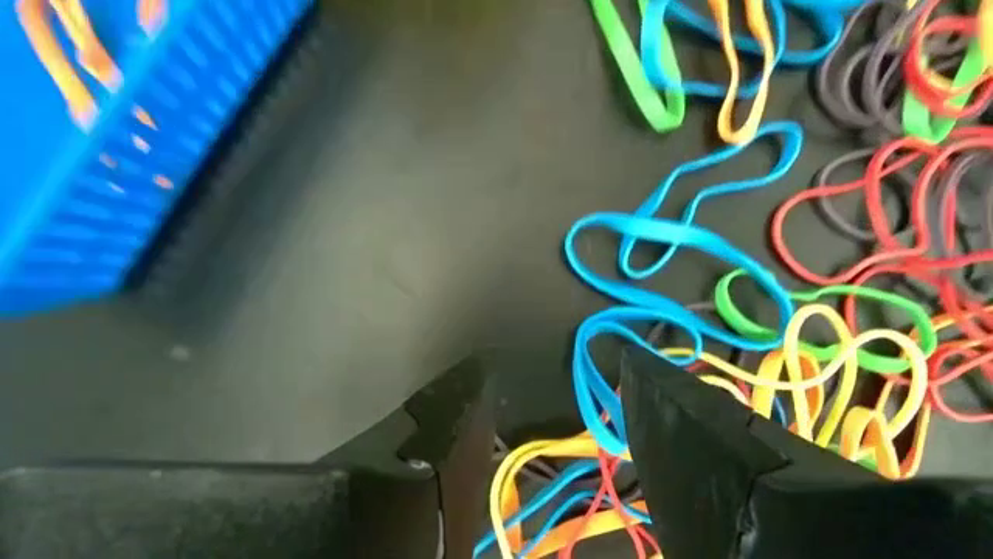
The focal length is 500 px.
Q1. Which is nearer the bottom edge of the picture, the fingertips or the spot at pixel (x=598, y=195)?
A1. the fingertips

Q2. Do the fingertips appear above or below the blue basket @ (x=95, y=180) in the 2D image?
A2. below

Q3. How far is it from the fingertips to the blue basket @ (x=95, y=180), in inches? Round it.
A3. 5

